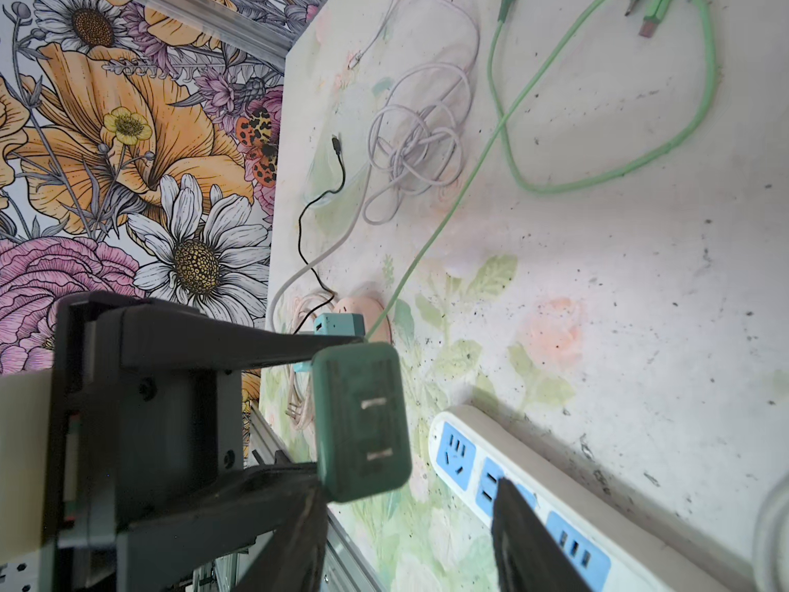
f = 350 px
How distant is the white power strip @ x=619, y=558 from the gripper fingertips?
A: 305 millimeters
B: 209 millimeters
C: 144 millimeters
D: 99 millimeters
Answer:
C: 144 millimeters
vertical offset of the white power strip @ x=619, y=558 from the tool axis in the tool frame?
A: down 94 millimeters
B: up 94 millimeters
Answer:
A: down 94 millimeters
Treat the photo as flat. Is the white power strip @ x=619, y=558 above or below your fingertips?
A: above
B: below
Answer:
B: below
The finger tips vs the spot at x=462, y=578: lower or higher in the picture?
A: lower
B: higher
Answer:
B: higher
